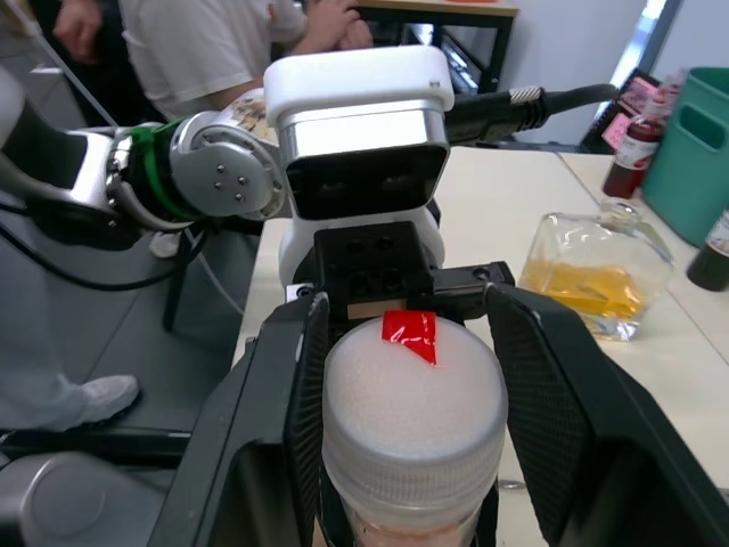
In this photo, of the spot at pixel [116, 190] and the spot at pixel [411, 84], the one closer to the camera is the spot at pixel [411, 84].
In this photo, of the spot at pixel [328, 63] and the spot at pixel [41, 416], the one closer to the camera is the spot at pixel [328, 63].
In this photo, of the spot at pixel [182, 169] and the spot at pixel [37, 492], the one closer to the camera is the spot at pixel [182, 169].
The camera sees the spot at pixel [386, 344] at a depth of 97 millimeters.
